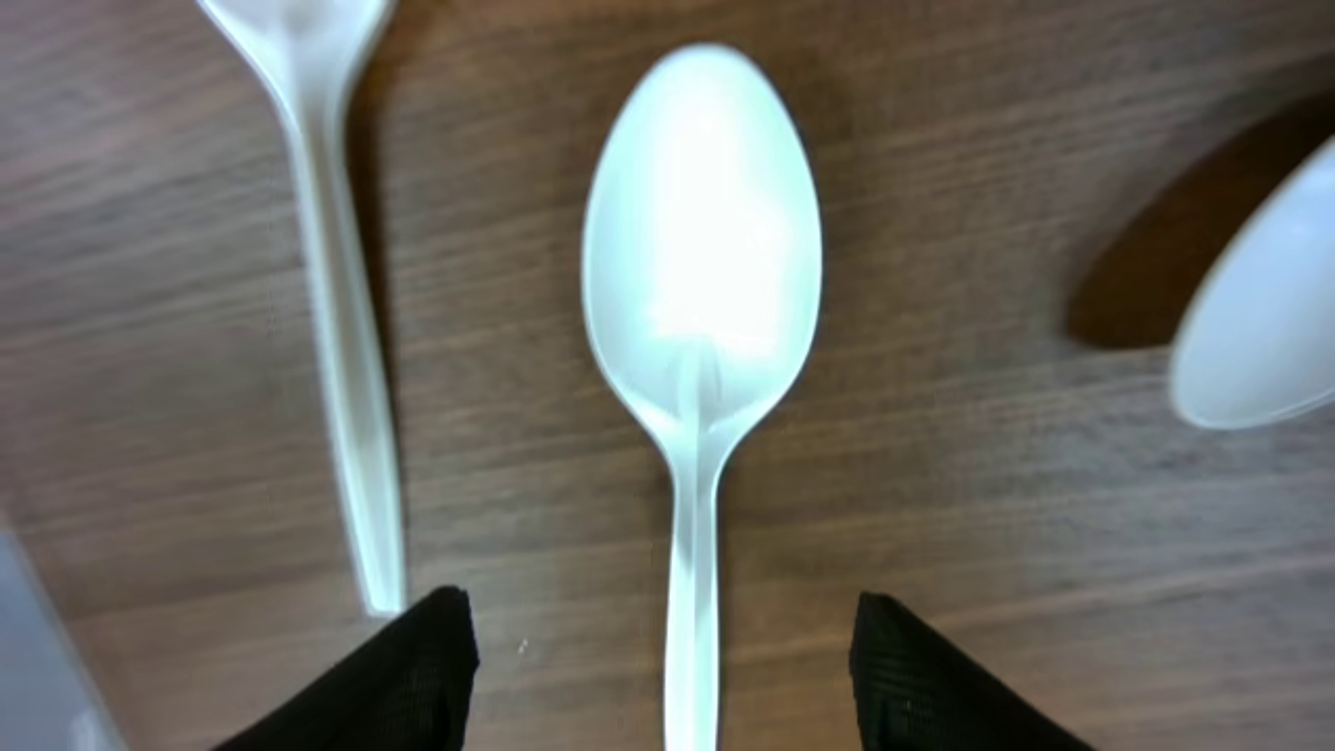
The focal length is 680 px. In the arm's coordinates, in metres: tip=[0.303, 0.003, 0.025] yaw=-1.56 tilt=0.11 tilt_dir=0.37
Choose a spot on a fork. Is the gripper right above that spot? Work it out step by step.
Fork: pixel (303, 40)
Spot straight below the gripper: (669, 493)
Offset right in the image ≈ -0.058 m
Offset up in the image ≈ 0.079 m
Image right, in the arm's axes = (cos(yaw), sin(yaw)) = (cos(-1.56), sin(-1.56)) = (0.011, -1.000)
Image up, in the arm's axes = (-sin(yaw), cos(yaw)) = (1.000, 0.011)
Move = offset right × image right + offset up × image up = -0.058 × (0.011, -1.000) + 0.079 × (1.000, 0.011) = (0.078, 0.059) m
Goal = tip + move = (0.303, 0.003) + (0.078, 0.059) = (0.381, 0.062) m
Length of the move = √(0.078² + 0.059²) = 0.098 m
Lined up (within 0.02 m)? 0.098 ≥ 0.02, so no
